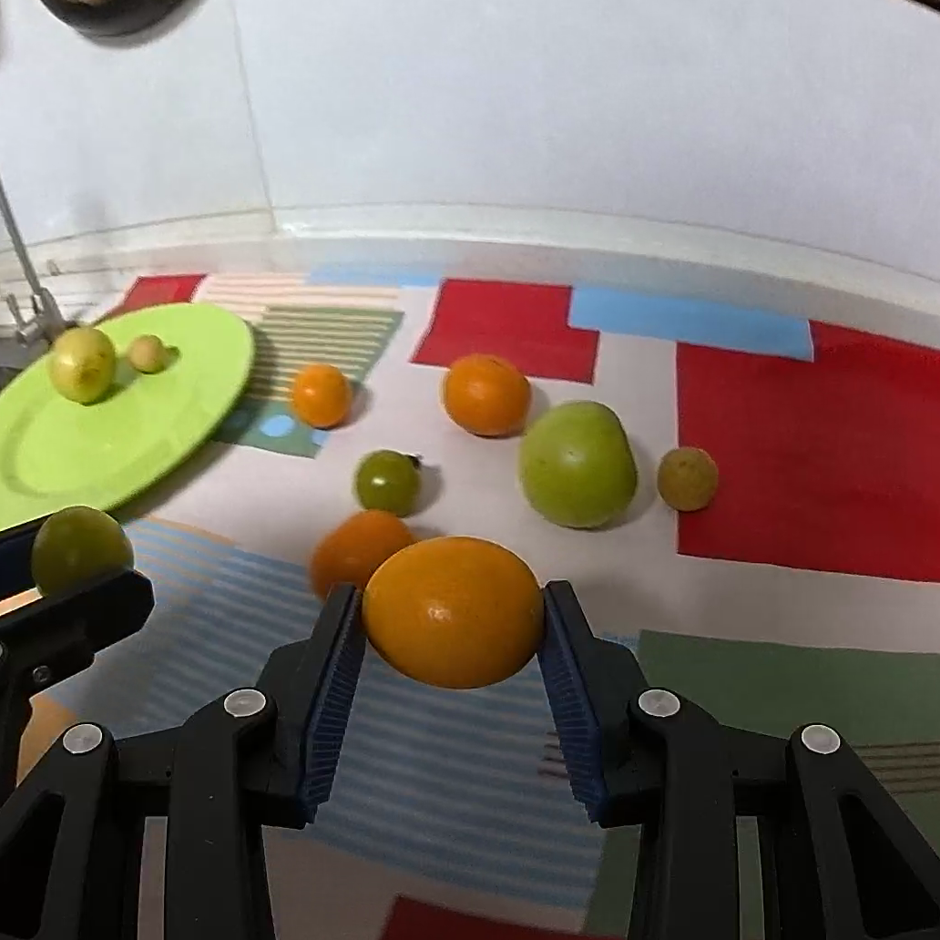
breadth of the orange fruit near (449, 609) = 3.6 cm.
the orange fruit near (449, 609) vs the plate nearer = The orange fruit.
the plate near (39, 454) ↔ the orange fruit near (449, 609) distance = 31.9 cm.
